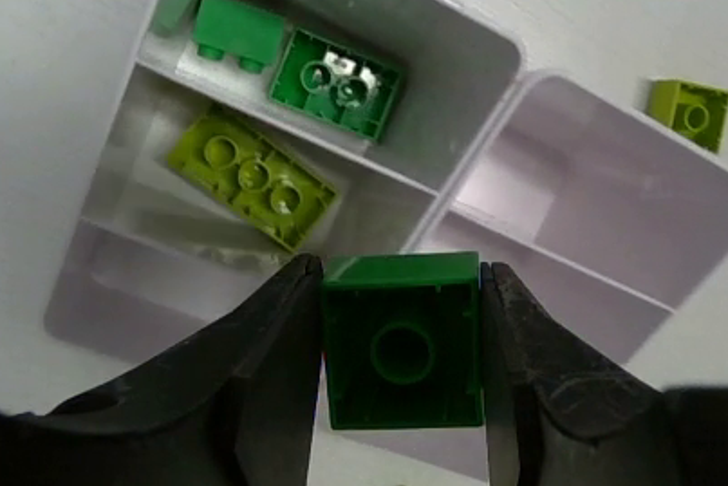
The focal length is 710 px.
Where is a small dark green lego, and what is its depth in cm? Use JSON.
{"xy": [400, 315], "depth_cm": 13.7}
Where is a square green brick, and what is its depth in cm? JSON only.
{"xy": [685, 107], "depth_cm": 34.2}
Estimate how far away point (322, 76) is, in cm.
29.4
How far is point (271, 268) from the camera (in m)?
0.292
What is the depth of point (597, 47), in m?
0.346
